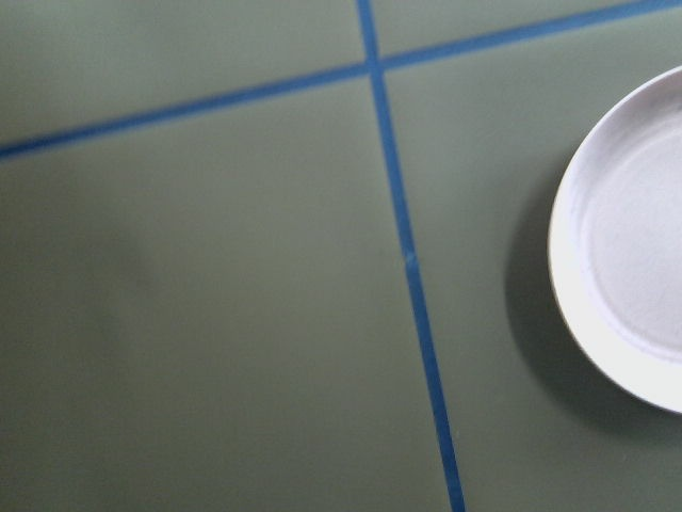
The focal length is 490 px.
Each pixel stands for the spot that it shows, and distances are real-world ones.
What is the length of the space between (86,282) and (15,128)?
12.5 cm

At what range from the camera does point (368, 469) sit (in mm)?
359

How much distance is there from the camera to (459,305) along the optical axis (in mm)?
349

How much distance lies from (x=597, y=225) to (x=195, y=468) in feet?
1.10

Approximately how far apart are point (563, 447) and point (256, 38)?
14.19 inches

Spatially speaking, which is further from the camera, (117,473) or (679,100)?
(117,473)

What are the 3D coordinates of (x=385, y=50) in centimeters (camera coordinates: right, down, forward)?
(3.1, -14.4, 34.3)

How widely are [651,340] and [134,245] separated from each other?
0.37 metres

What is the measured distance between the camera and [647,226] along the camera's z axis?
336 mm

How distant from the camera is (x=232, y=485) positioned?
0.36 m

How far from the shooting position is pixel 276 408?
361 millimetres

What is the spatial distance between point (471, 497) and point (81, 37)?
0.43m

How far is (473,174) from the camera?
34.4 cm

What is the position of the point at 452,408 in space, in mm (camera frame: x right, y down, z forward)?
(79, 107, 353)

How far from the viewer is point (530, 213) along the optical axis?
0.34 m

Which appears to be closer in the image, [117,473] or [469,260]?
[469,260]

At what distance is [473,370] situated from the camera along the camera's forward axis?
0.35 metres

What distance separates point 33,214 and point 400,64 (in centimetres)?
28.8

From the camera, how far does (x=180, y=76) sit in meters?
0.35

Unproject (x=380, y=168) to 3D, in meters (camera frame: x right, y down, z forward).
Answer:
(0.028, -0.063, 0.348)
